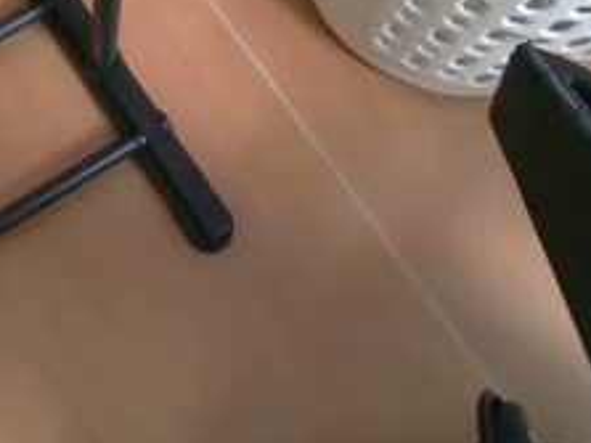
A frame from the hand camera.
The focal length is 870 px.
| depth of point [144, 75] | 0.840 m |
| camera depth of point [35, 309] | 0.765 m |
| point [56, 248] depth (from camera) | 0.782 m |
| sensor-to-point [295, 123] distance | 0.864 m |
